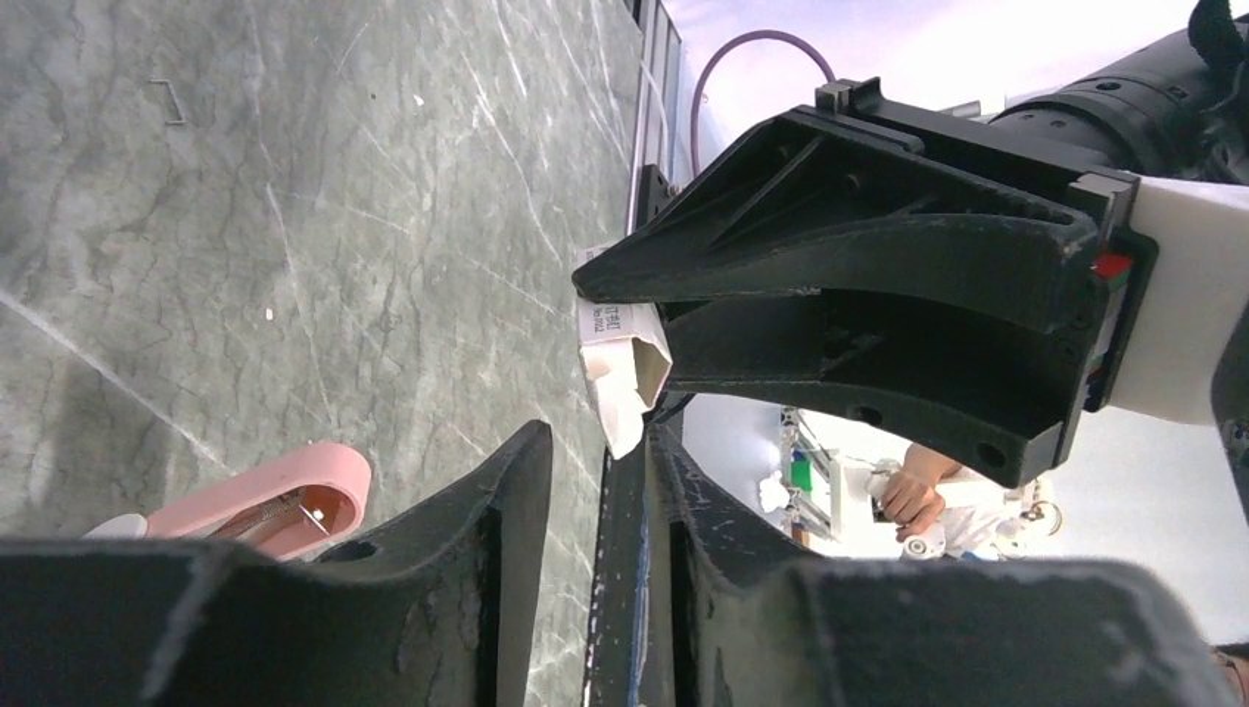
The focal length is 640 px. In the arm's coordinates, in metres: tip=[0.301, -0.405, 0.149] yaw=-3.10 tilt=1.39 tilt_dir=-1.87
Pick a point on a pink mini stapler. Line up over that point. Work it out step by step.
Pink mini stapler: at (287, 507)
Going straight down, the gripper lands at: (248, 463)
Gap right in the image ≈ -0.022 m (as if seen from straight overhead; perspective puts the point's pixel right of the landing spot)
Gap up in the image ≈ -0.017 m
Image right, in the arm's axes = (cos(yaw), sin(yaw)) = (cos(-3.10), sin(-3.10)) = (-0.999, -0.042)
Image up, in the arm's axes = (-sin(yaw), cos(yaw)) = (0.042, -0.999)
Move = gap right · image right + gap up · image up = -0.022 · (-0.999, -0.042) + (-0.017) · (0.042, -0.999) = (0.021, 0.018) m
Goal = tip + move = (0.301, -0.405) + (0.021, 0.018) = (0.322, -0.387) m
Distance to move = √(0.021² + 0.018²) = 0.028 m
Lined up already (within 0.02 m)? 0.028 ≥ 0.02, so no
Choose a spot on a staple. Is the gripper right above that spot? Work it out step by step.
Staple: at (180, 117)
Going straight down, the gripper lands at: (248, 463)
Gap right in the image ≈ -0.046 m
Gap up in the image ≈ 0.103 m
Image right, in the arm's axes = (cos(yaw), sin(yaw)) = (cos(-3.10), sin(-3.10)) = (-0.999, -0.042)
Image up, in the arm's axes = (-sin(yaw), cos(yaw)) = (0.042, -0.999)
Move = gap right · image right + gap up · image up = -0.046 · (-0.999, -0.042) + 0.103 · (0.042, -0.999) = (0.050, -0.101) m
Goal = tip + move = (0.301, -0.405) + (0.050, -0.101) = (0.351, -0.506) m
Distance to move = √(0.050² + (-0.101)²) = 0.113 m
Lined up (within 0.02 m)? 0.113 ≥ 0.02, so no
